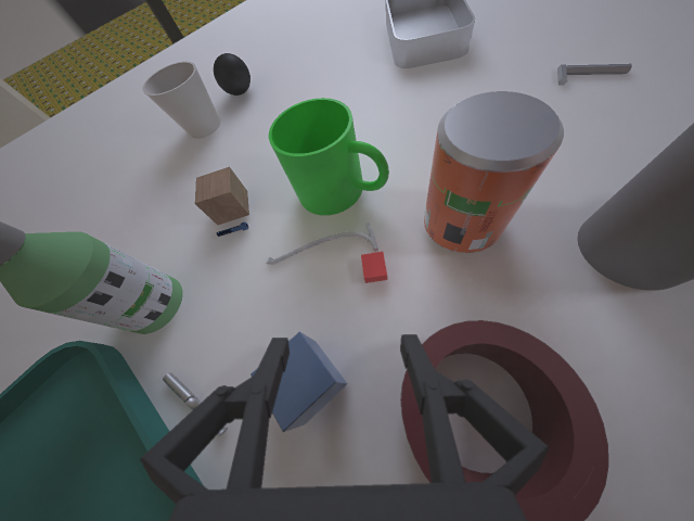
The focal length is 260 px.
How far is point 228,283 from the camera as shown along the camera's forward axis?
276mm

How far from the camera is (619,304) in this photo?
0.203 metres

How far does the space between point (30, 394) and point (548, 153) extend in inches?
18.99

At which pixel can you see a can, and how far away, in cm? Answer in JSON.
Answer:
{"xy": [487, 166], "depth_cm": 15.3}

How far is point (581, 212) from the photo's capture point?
24.3cm

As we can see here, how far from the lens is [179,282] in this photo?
287mm

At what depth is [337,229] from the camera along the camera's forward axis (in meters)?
0.283

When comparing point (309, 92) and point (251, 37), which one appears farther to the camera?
point (251, 37)

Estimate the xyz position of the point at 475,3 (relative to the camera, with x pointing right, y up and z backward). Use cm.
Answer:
(22.5, 44.9, -44.9)

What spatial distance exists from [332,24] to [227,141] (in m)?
0.346

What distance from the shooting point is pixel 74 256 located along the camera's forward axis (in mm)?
188

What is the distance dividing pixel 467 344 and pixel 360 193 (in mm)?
196

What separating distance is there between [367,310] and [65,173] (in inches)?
22.21

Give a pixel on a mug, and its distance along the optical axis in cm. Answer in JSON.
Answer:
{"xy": [329, 167], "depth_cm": 23.5}

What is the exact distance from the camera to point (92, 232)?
13.83 inches

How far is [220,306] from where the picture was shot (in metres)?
0.265

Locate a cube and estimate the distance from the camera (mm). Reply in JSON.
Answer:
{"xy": [305, 383], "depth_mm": 174}

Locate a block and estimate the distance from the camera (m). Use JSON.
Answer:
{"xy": [374, 267], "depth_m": 0.241}

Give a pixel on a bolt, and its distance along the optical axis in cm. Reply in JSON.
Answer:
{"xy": [233, 229], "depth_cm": 30.0}

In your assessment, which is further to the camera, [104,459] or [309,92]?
[309,92]

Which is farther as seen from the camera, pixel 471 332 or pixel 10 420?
pixel 10 420

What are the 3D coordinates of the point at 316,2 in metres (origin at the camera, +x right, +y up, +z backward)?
(-0.069, 0.573, -0.570)
